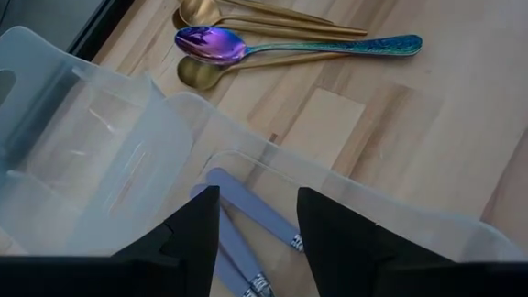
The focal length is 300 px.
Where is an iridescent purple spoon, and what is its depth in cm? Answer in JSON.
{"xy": [211, 44], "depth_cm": 26.7}
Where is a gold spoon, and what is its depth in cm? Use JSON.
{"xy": [199, 7], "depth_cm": 29.1}
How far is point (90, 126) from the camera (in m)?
0.311
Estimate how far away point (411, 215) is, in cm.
19.7
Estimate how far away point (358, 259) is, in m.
0.065
